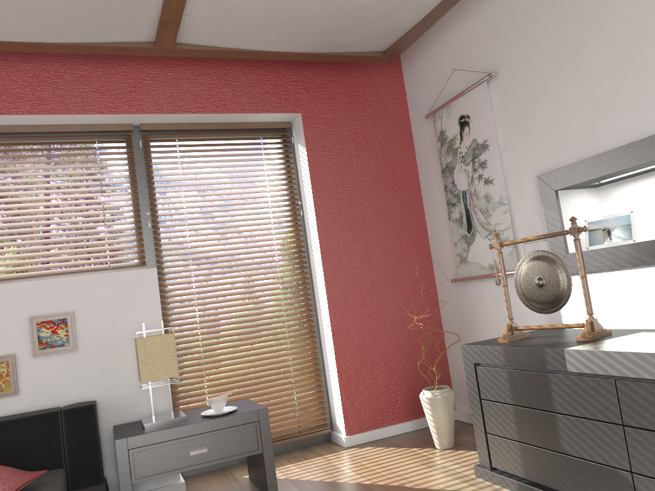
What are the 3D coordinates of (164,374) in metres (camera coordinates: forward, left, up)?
(2.74, 0.79, -0.63)

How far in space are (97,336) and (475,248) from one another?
7.09 ft

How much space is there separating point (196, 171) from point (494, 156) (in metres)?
1.81

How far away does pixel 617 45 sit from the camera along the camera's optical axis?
7.82ft

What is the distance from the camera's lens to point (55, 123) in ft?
10.5

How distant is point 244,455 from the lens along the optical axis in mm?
2686

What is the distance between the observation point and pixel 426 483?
2629 mm

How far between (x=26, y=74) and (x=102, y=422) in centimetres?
189

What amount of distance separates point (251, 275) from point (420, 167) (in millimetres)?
1365

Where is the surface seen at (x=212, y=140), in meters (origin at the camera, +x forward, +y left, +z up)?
(3.57, 0.73, 0.66)

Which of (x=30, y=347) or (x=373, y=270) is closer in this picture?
(x=30, y=347)

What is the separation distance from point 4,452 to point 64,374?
43 centimetres

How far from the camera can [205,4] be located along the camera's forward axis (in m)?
2.68

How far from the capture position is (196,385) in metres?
3.40

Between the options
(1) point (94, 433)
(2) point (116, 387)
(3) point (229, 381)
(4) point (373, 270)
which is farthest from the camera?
(4) point (373, 270)

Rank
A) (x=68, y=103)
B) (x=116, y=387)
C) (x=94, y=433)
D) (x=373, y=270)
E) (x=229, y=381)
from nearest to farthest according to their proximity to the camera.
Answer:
(x=94, y=433)
(x=116, y=387)
(x=68, y=103)
(x=229, y=381)
(x=373, y=270)

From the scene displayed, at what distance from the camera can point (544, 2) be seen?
2728 mm

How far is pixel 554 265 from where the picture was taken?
239cm

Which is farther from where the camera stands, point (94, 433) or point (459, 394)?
point (459, 394)

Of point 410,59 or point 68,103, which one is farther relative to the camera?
point 410,59

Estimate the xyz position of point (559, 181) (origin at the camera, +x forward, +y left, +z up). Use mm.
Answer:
(2720, -1112, 308)

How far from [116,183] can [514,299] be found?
237 centimetres

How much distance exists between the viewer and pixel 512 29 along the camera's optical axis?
2.94m
